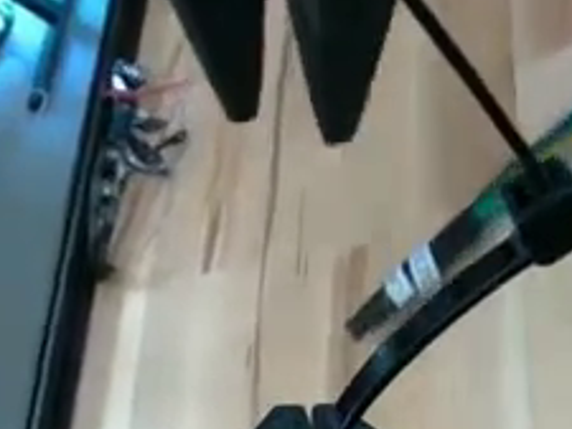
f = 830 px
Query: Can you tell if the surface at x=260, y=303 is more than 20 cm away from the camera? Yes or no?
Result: yes
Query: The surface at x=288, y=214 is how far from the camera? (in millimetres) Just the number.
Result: 395
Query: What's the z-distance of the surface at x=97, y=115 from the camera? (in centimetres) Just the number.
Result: 54
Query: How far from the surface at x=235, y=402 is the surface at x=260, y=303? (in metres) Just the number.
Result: 0.05
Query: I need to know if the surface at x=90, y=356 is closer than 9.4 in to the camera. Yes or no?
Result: no
